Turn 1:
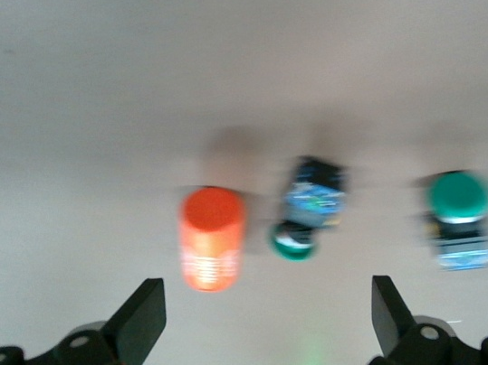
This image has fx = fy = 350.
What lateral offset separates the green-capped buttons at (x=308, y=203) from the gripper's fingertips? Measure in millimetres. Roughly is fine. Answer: 21 right
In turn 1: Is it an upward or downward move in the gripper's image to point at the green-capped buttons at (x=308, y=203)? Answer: up
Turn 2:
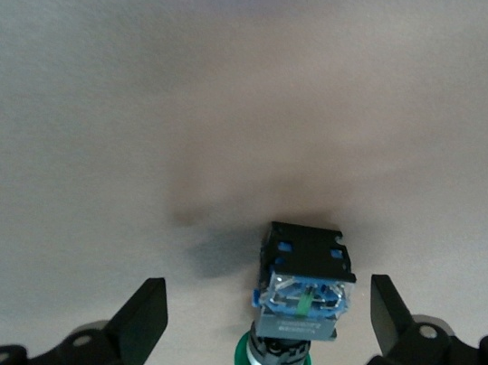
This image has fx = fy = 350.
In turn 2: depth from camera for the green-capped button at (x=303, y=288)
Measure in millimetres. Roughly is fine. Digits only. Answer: 135
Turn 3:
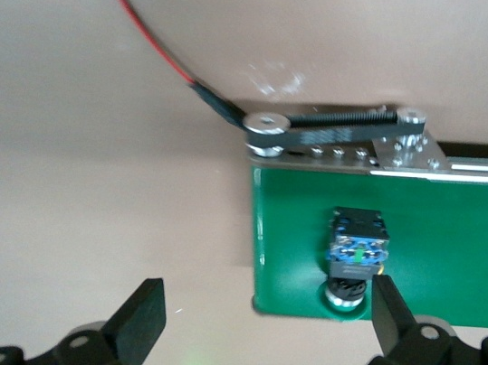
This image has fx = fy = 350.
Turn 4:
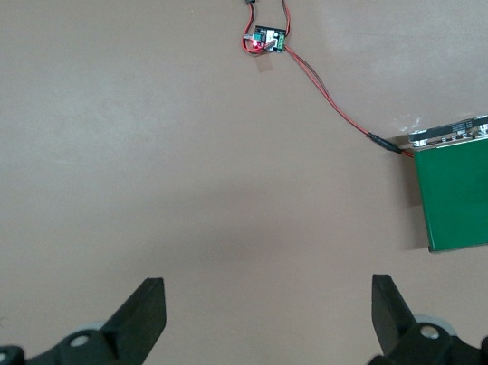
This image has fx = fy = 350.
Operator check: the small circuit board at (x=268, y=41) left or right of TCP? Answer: left
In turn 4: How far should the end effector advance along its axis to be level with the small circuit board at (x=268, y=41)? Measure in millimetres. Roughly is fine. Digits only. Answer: 398
